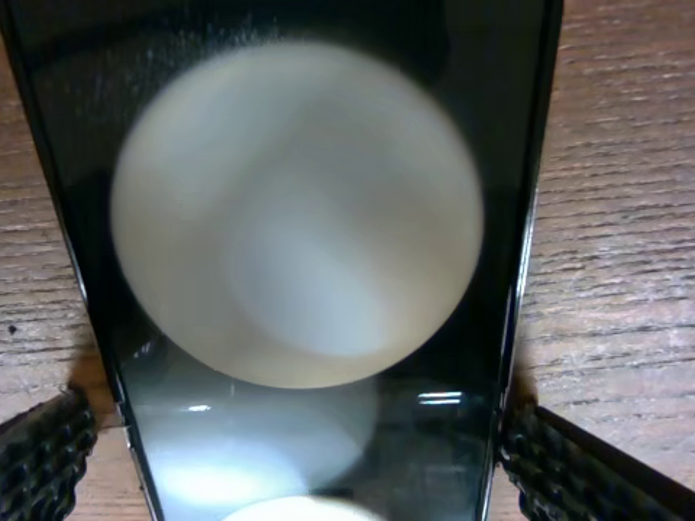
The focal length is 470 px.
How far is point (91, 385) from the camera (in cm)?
9.9
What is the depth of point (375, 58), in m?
0.07
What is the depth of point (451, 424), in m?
0.10
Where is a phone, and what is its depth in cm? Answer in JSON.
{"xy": [380, 443], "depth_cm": 9.7}
